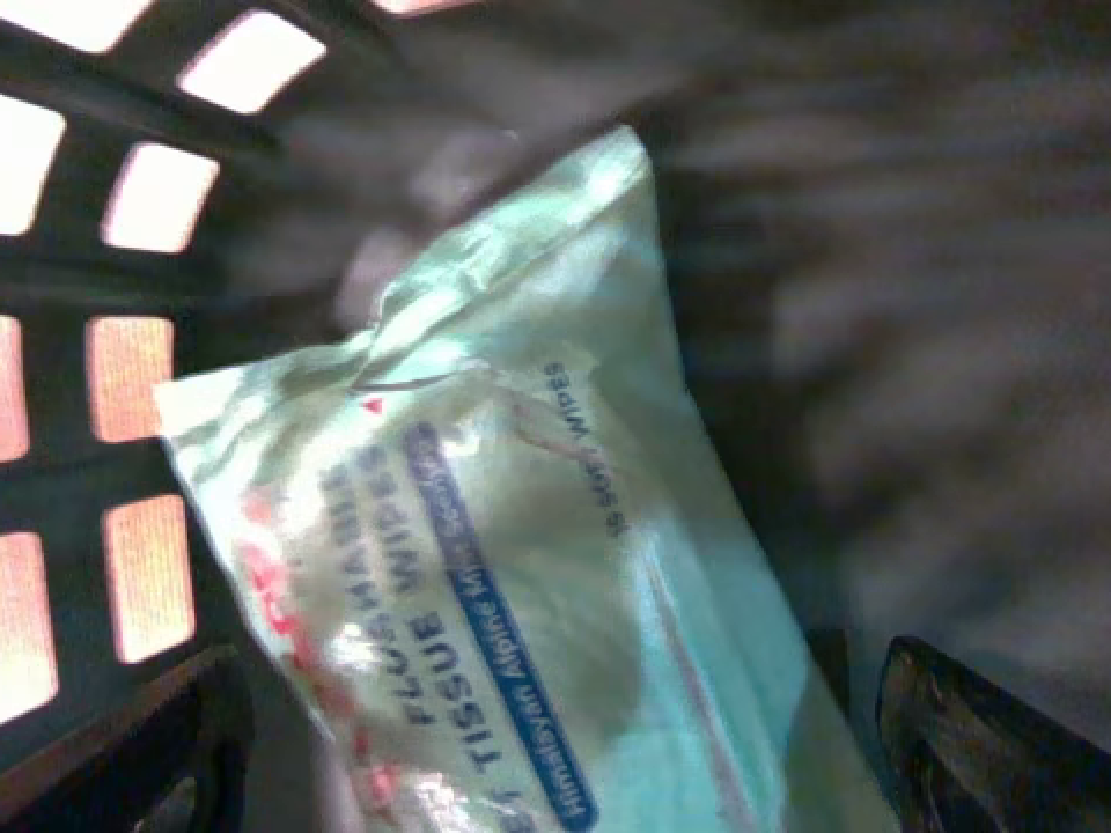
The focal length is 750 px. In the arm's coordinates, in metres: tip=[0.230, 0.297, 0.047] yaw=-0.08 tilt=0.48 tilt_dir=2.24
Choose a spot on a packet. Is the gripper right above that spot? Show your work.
Packet: at (512, 602)
Where the gripper would land: (562, 684)
Gap right in the image ≈ -0.002 m
Gap up in the image ≈ 0.015 m
Image right, in the arm's axes = (cos(yaw), sin(yaw)) = (cos(-0.08), sin(-0.08)) = (0.997, -0.080)
Image up, in the arm's axes = (-sin(yaw), cos(yaw)) = (0.080, 0.997)
Move = gap right × image right + gap up × image up = -0.002 × (0.997, -0.080) + 0.015 × (0.080, 0.997) = (-0.001, 0.015) m
New position = tip + move = (0.230, 0.297) + (-0.001, 0.015) = (0.229, 0.312) m
Length of the move = √((-0.001)² + 0.015²) = 0.015 m
Lined up (within 0.02 m)? 0.015 < 0.02, so yes
